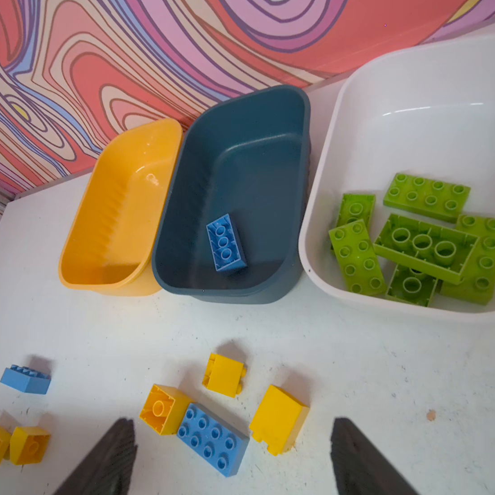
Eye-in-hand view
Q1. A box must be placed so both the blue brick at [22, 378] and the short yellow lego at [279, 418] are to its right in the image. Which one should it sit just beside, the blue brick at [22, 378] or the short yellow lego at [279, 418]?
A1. the blue brick

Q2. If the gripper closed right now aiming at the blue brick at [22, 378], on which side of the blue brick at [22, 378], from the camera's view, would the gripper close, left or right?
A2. right

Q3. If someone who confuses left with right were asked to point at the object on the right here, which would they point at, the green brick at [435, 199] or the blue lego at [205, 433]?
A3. the blue lego

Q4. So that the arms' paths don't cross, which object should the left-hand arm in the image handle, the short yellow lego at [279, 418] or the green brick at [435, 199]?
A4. the short yellow lego

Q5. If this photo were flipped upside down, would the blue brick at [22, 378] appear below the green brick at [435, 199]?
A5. no

